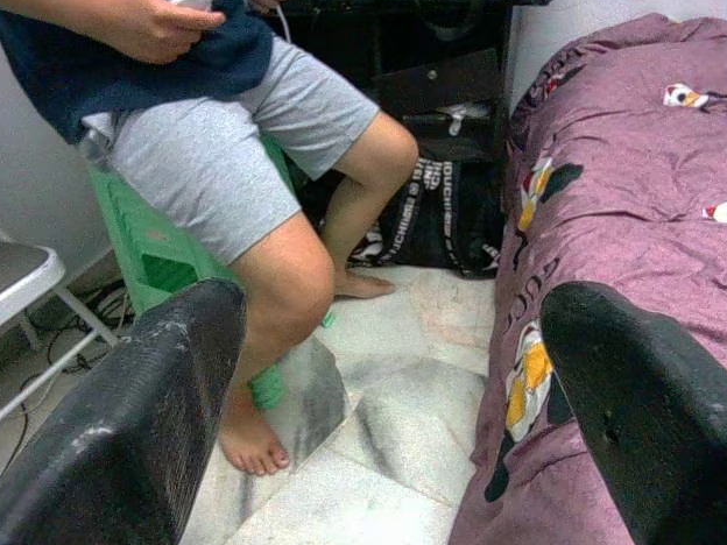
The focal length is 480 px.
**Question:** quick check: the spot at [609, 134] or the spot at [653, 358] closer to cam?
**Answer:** spot at [653, 358]

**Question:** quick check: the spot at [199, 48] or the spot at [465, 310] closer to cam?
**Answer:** spot at [199, 48]

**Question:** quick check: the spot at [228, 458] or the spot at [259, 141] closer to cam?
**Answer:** spot at [259, 141]

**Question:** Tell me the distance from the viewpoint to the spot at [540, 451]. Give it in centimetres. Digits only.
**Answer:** 48.4

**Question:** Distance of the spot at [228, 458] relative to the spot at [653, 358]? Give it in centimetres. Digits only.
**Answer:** 94.0

